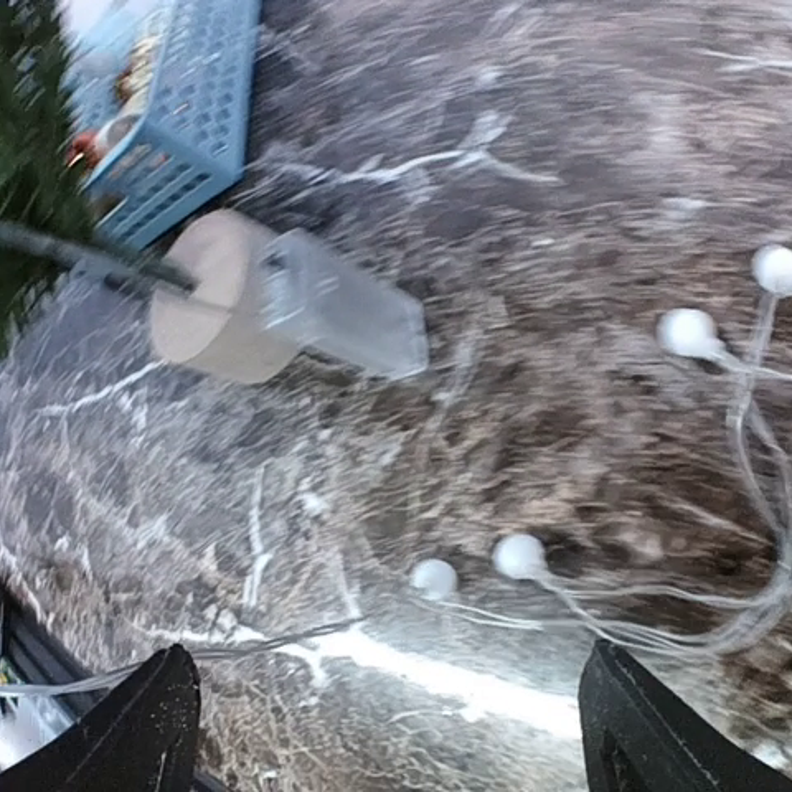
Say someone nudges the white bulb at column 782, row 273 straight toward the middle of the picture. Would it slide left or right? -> left
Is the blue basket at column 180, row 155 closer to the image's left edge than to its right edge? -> yes
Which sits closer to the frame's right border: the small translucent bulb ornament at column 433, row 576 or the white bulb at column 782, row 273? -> the white bulb
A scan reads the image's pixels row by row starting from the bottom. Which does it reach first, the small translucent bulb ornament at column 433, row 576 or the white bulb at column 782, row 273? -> the small translucent bulb ornament
